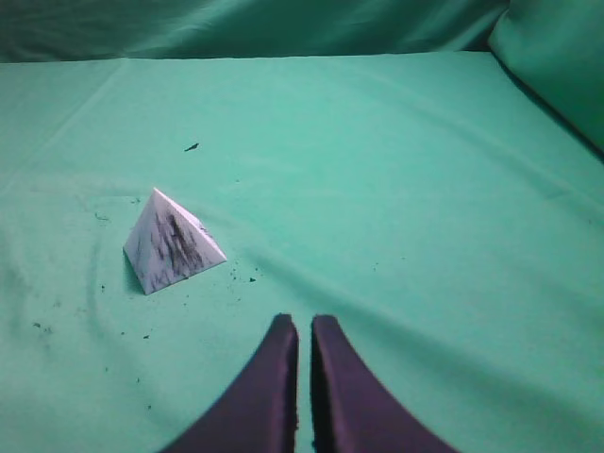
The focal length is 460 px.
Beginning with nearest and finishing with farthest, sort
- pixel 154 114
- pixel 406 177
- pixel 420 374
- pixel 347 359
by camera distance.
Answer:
pixel 347 359 < pixel 420 374 < pixel 406 177 < pixel 154 114

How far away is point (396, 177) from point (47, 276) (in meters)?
0.295

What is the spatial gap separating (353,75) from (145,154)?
29.4 cm

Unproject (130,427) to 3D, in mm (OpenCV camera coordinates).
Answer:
(-90, 113, 242)

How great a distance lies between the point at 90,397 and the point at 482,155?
383mm

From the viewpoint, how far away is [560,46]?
0.495 m

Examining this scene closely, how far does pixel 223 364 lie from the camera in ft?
0.892

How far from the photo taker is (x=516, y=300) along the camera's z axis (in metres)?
0.308

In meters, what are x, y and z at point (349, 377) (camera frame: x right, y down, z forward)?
(0.008, 0.031, 0.085)

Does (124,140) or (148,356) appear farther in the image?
(124,140)

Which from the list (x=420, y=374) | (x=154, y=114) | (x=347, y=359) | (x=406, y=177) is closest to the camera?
(x=347, y=359)

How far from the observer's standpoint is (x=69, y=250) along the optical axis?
35.7 centimetres

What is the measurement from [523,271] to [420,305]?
0.084 meters

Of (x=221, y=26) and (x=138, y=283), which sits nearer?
(x=138, y=283)

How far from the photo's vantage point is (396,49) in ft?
2.237

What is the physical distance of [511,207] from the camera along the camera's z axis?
38.8 centimetres

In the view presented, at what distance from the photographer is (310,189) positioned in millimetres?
418

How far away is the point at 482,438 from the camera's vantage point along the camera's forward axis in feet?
0.771

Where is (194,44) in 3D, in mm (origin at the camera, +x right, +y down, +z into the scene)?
(-161, -242, 684)

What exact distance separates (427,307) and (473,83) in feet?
1.228

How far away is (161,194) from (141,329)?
9.3 cm

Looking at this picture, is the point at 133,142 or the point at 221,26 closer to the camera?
the point at 133,142

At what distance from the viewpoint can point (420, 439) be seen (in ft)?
0.219
